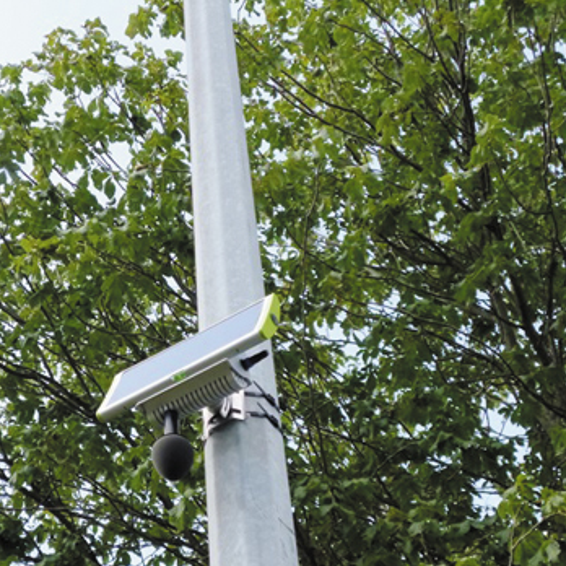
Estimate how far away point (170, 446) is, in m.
2.725
